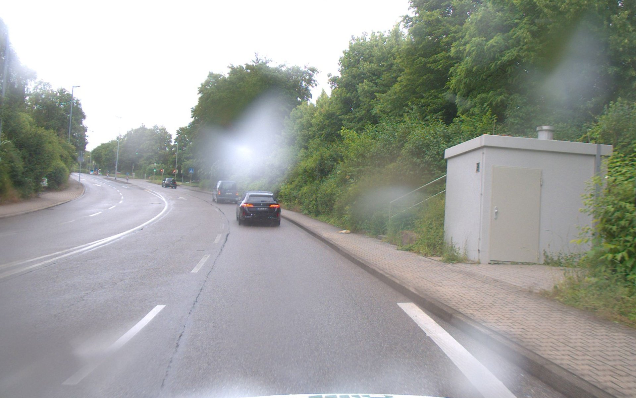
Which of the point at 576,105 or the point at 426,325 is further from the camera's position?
the point at 576,105

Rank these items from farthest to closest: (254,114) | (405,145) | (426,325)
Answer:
(254,114) → (405,145) → (426,325)

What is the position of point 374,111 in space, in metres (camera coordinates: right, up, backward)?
(3.30, 5.12, -34.19)

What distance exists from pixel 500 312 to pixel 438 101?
21.4m

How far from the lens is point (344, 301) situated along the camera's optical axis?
25.6 feet

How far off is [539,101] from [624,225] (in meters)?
16.1

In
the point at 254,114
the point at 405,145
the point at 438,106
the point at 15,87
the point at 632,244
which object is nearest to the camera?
the point at 632,244

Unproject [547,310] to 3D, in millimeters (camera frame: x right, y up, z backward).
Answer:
(2821, -1380, -6743)

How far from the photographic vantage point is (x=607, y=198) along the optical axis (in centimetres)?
747

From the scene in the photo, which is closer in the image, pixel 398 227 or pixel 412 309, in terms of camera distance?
pixel 412 309

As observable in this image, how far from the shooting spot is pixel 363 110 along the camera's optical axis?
36726 mm

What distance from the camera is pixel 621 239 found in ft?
23.2

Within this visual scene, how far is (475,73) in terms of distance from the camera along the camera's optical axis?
21.1 meters

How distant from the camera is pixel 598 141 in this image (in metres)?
13.7

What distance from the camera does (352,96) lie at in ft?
128

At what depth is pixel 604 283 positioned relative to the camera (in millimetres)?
6996

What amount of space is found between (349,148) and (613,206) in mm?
22769

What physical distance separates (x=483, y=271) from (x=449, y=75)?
58.6 ft

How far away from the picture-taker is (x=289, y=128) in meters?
59.6

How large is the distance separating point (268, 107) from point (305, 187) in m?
37.1

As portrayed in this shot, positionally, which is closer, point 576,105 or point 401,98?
point 576,105

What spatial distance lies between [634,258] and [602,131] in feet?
26.0

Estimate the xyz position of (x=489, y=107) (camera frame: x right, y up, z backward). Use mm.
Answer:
(7147, 3621, -23001)
